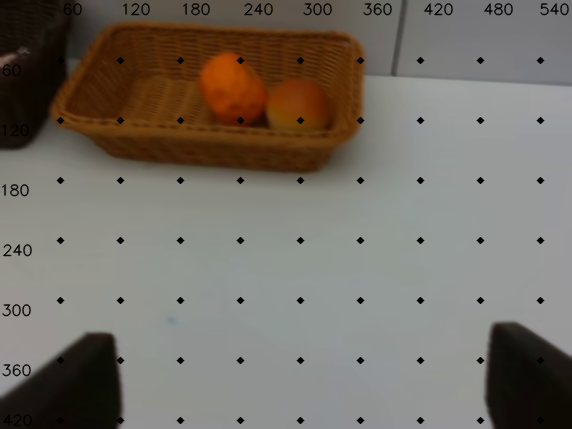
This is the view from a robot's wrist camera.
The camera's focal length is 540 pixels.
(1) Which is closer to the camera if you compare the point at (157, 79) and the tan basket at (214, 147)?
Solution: the tan basket at (214, 147)
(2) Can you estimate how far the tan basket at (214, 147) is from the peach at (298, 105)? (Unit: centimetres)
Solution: approx. 8.5cm
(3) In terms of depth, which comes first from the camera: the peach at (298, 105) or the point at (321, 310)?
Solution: the point at (321, 310)
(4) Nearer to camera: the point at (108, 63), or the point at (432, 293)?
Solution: the point at (432, 293)
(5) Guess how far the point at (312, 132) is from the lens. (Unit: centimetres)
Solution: approx. 45.2cm
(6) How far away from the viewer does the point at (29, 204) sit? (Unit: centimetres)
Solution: approx. 48.0cm
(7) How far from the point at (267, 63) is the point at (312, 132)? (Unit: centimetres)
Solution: approx. 16.4cm
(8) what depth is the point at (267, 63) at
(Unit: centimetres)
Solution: approx. 58.0cm
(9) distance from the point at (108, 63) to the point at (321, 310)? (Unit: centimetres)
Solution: approx. 34.8cm
